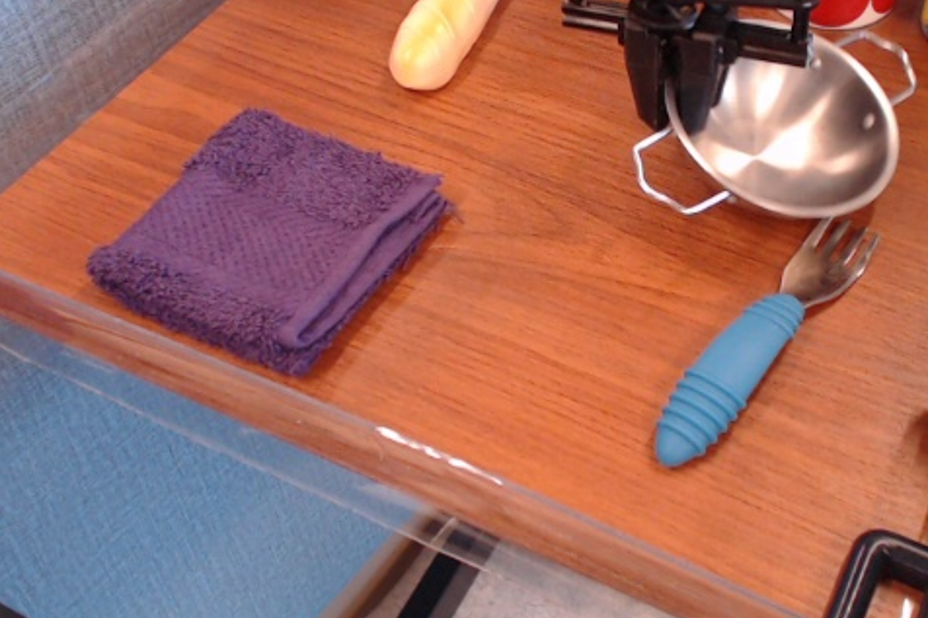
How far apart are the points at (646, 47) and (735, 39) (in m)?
0.035
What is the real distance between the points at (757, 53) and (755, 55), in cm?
0.1
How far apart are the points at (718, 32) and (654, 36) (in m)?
0.026
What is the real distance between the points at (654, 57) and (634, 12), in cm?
1.9
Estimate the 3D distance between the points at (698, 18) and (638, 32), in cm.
2.5
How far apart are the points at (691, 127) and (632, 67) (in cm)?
3.5
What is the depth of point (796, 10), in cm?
44.4
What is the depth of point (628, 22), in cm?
46.1
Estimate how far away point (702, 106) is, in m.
0.474
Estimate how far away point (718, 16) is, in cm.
45.5
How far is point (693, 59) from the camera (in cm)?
46.1
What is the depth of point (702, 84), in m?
0.467
